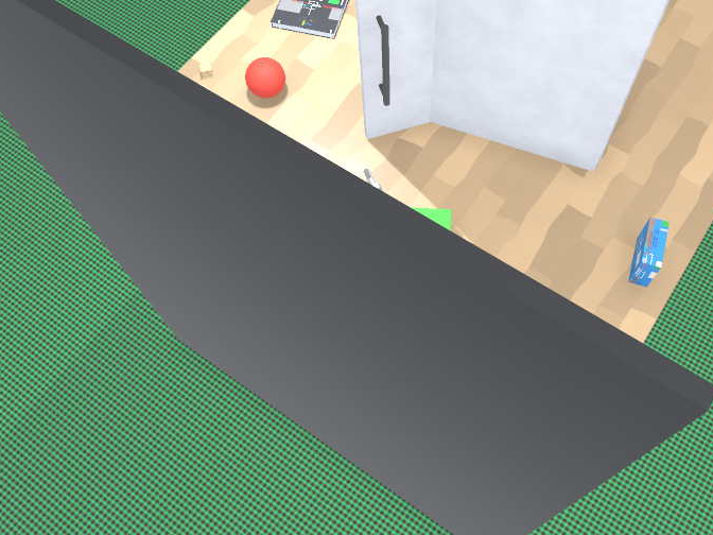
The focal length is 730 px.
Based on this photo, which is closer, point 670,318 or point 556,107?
point 556,107

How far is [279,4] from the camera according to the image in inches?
56.57

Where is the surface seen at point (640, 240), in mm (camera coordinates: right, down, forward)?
(454, -43, 1156)

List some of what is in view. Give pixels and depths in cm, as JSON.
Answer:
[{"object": "box", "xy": [648, 252], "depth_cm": 110.1}]

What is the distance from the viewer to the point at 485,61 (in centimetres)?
112.6

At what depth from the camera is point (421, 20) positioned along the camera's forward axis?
1082mm

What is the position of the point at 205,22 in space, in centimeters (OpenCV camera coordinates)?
(-50.7, -82.2, 249.6)

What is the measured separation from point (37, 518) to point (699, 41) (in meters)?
1.817

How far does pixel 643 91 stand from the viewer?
1.322 metres

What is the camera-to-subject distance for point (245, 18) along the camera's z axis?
144.5 cm

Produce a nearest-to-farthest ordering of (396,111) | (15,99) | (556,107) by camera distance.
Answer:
(15,99) → (556,107) → (396,111)

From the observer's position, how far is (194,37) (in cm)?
246.9

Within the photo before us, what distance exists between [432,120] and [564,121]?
0.245 m

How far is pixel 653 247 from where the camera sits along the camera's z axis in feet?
3.621

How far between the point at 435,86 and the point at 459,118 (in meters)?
0.080

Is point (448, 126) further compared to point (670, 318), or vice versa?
point (670, 318)

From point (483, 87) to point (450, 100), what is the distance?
0.251 feet

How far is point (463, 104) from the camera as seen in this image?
1238 mm
